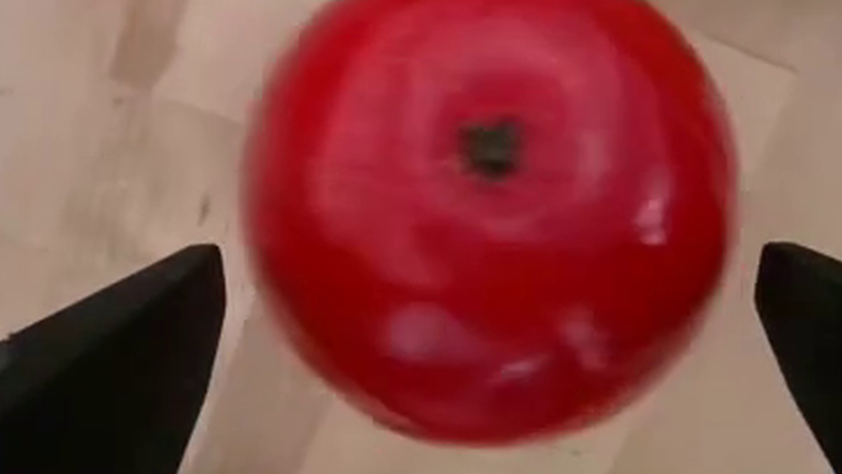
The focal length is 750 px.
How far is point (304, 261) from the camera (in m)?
0.094
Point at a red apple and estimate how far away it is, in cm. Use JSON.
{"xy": [491, 194], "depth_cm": 8.8}
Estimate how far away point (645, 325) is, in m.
0.092
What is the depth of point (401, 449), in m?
0.183
